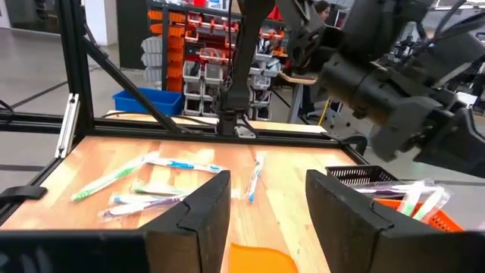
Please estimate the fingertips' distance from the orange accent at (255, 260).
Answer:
About 294 millimetres.
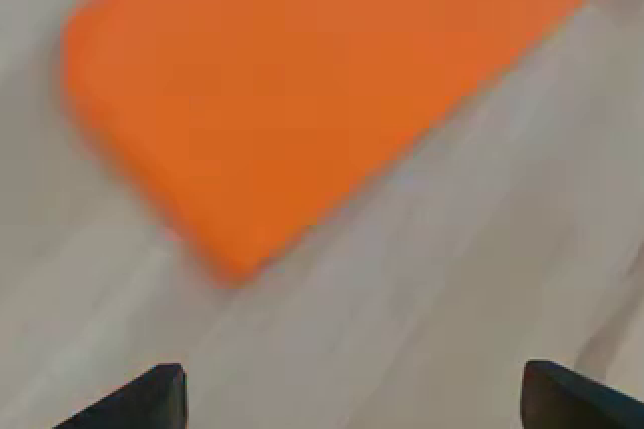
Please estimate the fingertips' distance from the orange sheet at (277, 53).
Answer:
About 131 millimetres.
